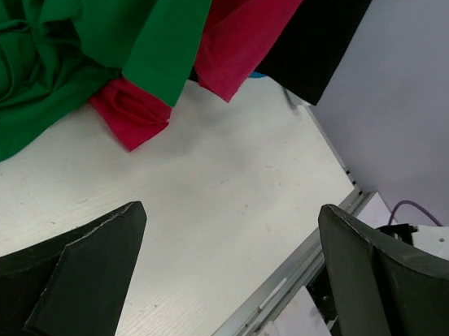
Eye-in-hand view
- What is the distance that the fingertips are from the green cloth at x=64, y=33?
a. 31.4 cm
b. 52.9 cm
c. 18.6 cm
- a
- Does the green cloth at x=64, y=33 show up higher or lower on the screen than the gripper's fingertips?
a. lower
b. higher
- b
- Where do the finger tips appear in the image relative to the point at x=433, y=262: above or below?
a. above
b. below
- a
